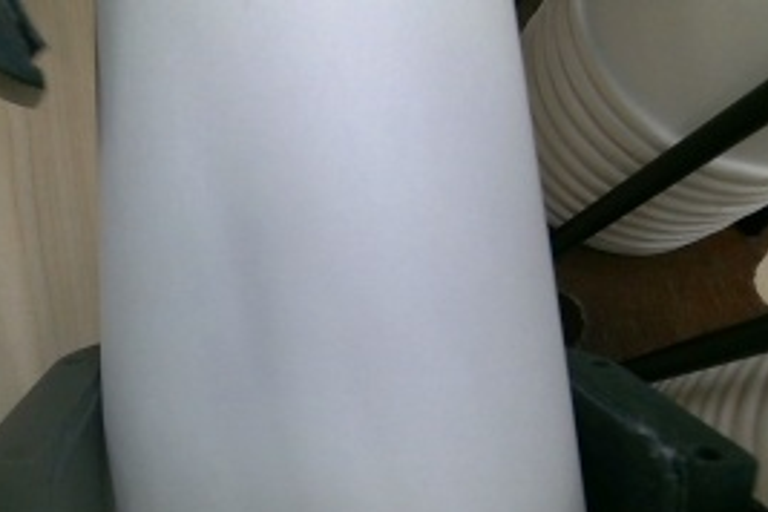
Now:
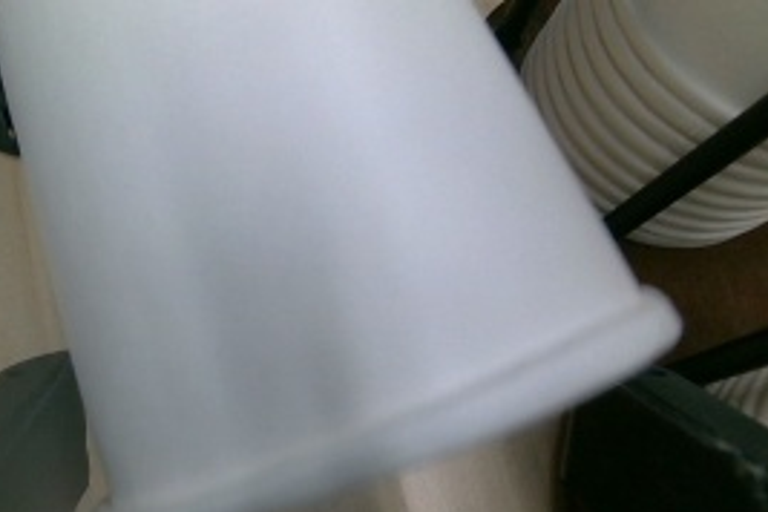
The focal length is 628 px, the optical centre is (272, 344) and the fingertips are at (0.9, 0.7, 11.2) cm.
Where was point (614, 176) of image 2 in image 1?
[570, 188]
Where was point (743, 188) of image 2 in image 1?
[684, 206]
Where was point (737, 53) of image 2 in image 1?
[676, 87]
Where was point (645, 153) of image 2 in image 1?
[598, 169]
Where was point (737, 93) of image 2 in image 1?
[677, 122]
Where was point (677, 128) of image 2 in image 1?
[624, 149]
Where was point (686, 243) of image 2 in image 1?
[637, 250]
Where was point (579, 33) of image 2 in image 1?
[544, 50]
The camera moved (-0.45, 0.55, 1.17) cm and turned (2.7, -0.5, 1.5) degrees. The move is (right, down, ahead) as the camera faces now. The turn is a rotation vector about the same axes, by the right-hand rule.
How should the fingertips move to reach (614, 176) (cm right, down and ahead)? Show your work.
Match in image 1: (570, 188)
Lens distortion: small
Without the rotation = (570, 188) rotated by (-2.7, 0.5, -1.5) degrees = (570, 211)
Shift in x = 570 - 614 = -44 px
Pixels from centre = 570 - 272 = 298 px
Depth = (focal length · move right - pixels from centre · move ahead) / shift = (628 · (-0.45) - 298 · 1.17) / (-44) = (-282.6 - 348.66) / (-44) = -631.26 / (-44) = 14.3 cm
Right of the camera = (x - centre x) · depth / focal length = (614 - 272) · 14.3 / 628 = 7.8 cm
Down from the camera = (y - centre y) · depth / focal length = (176 - 344) · 14.3 / 628 = -3.8 cm
Offset = (right, down, depth) - fingertips = (7.8, -3.8, 14.3) - (0.9, 0.7, 11.2) = (6.9, -4.5, 3.1) cm
Between the fingers? no
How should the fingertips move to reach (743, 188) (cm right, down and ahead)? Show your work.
Match in image 1: (684, 206)
Lens distortion: small
Without the rotation = (684, 206) rotated by (-2.7, 0.5, -1.5) degrees = (685, 225)
Shift in x = 685 - 743 = -58 px
Pixels from centre = 685 - 272 = 413 px
Depth = (focal length · move right - pixels from centre · move ahead) / shift = (628 · (-0.45) - 413 · 1.17) / (-58) = (-282.6 - 483.21) / (-58) = -765.81 / (-58) = 13.2 cm
Right of the camera = (x - centre x) · depth / focal length = (743 - 272) · 13.2 / 628 = 9.9 cm
Down from the camera = (y - centre y) · depth / focal length = (188 - 344) · 13.2 / 628 = -3.3 cm
Offset = (right, down, depth) - fingertips = (9.9, -3.3, 13.2) - (0.9, 0.7, 11.2) = (9.0, -4.0, 2.0) cm
Between the fingers? no
